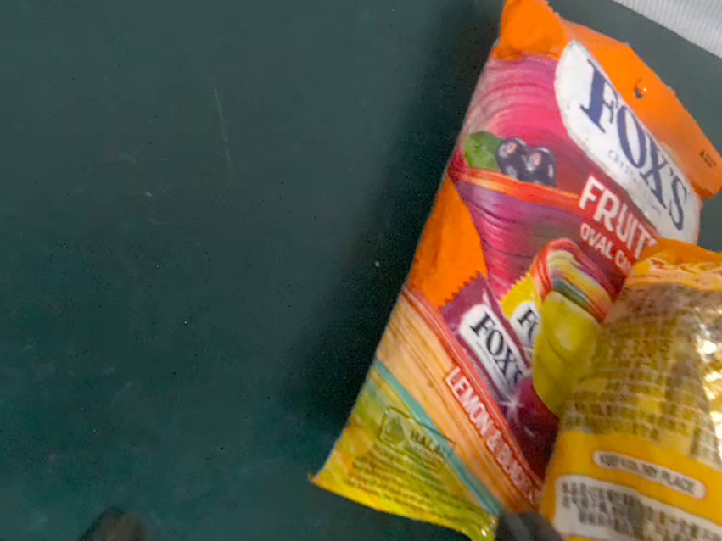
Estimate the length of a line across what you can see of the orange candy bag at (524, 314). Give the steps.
Actual size ≈ 15.5 cm
Edge pixels: (444, 525), (627, 48)
Size in pixels = √((627 − 444)² + (525 − 48)²) = 511 px
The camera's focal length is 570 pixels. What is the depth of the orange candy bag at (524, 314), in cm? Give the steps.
Distance from the camera = focal length × actual size / size in pixels = 570 × 15.5 / 511 = 17.3 cm
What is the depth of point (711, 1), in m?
0.258
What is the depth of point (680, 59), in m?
0.264
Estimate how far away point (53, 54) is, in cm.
13.9
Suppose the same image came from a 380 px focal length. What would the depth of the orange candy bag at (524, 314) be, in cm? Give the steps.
Distance from the camera = focal length × actual size / size in pixels = 380 × 15.5 / 511 = 11.5 cm
